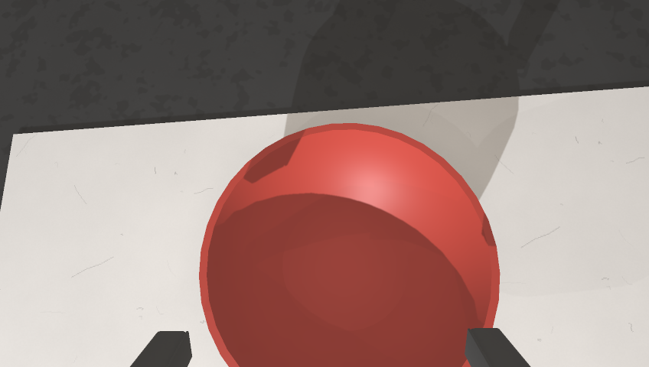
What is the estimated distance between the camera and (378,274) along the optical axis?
0.165 metres

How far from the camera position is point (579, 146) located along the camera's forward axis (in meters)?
0.181

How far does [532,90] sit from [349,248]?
5.23 inches

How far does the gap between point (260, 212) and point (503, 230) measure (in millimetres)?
118

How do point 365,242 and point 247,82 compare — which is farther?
point 247,82

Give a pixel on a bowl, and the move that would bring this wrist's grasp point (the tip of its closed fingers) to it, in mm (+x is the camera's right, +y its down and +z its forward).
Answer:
(347, 255), offset (10, -15, 58)

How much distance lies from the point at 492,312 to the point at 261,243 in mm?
99

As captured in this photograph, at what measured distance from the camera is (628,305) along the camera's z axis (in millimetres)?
161

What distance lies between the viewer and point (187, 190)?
0.183m

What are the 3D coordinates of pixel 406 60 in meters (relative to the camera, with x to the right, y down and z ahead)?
(0.046, -0.070, 0.199)

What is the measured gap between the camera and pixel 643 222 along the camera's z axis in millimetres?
170

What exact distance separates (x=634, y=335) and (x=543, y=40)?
15.6 centimetres

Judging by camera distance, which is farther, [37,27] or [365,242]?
[37,27]

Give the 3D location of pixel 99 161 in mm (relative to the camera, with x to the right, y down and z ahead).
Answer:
(-121, -12, 189)

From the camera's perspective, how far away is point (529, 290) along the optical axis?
0.540 feet

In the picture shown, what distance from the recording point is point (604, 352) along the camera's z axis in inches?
6.18

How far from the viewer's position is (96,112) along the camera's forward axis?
199mm

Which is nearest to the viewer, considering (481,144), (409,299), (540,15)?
(409,299)
